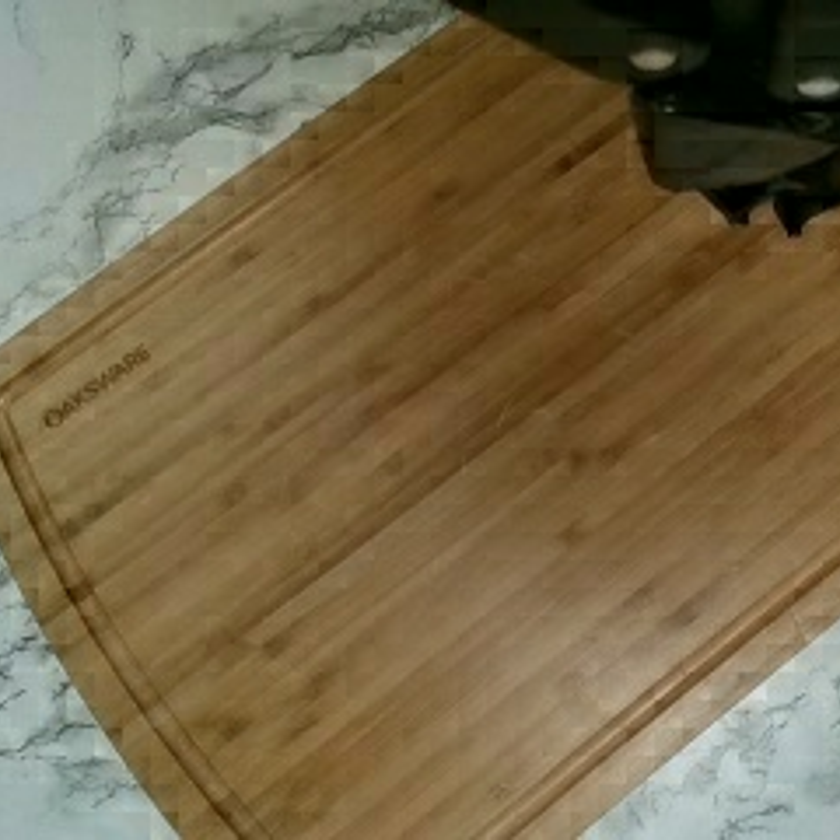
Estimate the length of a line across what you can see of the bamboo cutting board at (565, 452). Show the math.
Physical size ≈ 29.3 cm
Endpoints: (322, 117), (741, 695)
Size in the image = sqrt((741 - 322)^2 + (695 - 117)^2) = 714 px
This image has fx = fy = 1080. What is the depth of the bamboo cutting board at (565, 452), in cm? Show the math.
Distance = focal length * physical size / size in the image = 1080 * 29.3 / 714 = 44.3 cm
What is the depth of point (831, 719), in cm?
41.6
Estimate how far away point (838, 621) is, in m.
0.425
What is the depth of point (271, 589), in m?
0.420
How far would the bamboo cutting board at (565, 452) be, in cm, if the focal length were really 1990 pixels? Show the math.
Distance = focal length * physical size / size in the image = 1990 * 29.3 / 714 = 81.7 cm
